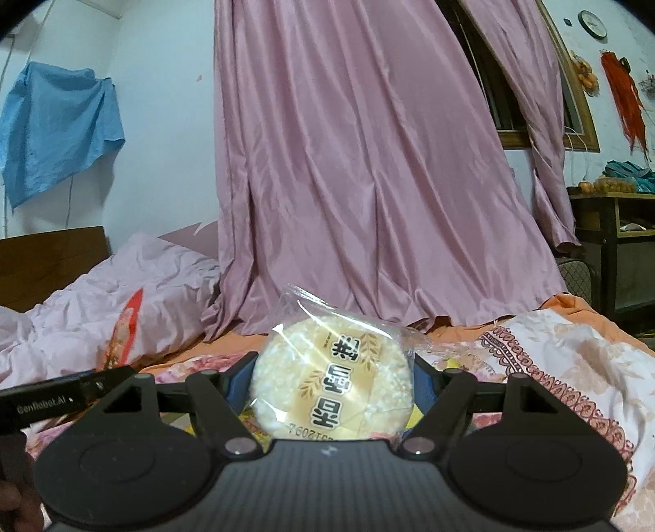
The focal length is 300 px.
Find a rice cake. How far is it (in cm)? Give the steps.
Pixel: (332, 385)
Opposite edges: (252, 378), (412, 375)
Size in the image = √((412 − 252)² + (378 − 375)²) = 160 px
Physical size ≈ 6.6 cm
Depth = focal length × physical size ÷ size in the image = 300 × 6.6 ÷ 160 = 12.4 cm
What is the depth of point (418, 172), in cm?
84.4
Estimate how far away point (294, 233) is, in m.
0.971
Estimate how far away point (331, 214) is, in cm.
85.3
